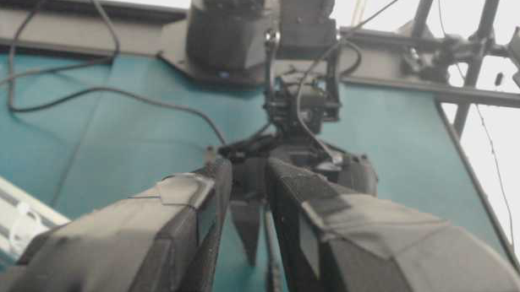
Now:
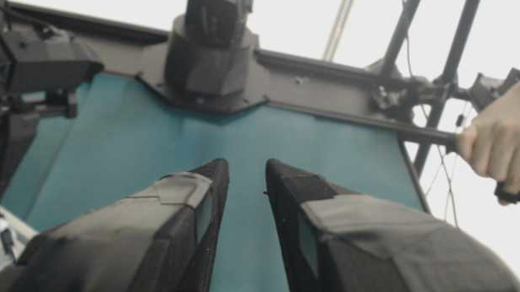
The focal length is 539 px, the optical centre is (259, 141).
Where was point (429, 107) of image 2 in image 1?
[465, 66]
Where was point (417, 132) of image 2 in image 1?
[454, 93]
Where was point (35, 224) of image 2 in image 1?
[61, 209]
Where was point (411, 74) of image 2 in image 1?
[444, 33]
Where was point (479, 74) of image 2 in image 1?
[517, 28]
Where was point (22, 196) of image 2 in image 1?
[48, 182]
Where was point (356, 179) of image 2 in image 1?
[393, 144]
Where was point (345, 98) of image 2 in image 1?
[375, 63]
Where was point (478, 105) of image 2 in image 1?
[518, 59]
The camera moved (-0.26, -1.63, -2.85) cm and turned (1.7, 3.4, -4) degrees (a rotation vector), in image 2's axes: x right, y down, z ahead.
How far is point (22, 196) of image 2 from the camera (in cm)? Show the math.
Match in image 1: (48, 182)
Lens distortion: small
Corrected for the turn = (48, 182) rotated by (-1.7, -3.4, 4) degrees = (7, 183)
Shift in x = 7 − 22 = -15 px
Pixels from centre = 7 − 259 = -252 px
Depth = (focal length × move right − pixels from centre × move ahead) ÷ shift = (539 × (-0.26) − (-252) × (-2.85)) ÷ (-15) = (-140.14 − 718.2) ÷ (-15) = -858.34 ÷ (-15) = 57.2 cm
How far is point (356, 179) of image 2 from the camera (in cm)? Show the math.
Match in image 1: (393, 144)
Lens distortion: small
Corrected for the turn = (393, 144) rotated by (-1.7, -3.4, 4) degrees = (359, 168)
Shift in y = 168 − 179 = -11 px
Pixels from centre = 168 − 141 = 27 px
Depth = (focal length × move down − pixels from centre × move ahead) ÷ shift = (539 × (-1.63) − 27 × (-2.85)) ÷ (-11) = (-878.57 − (-76.95)) ÷ (-11) = -801.62 ÷ (-11) = 72.9 cm
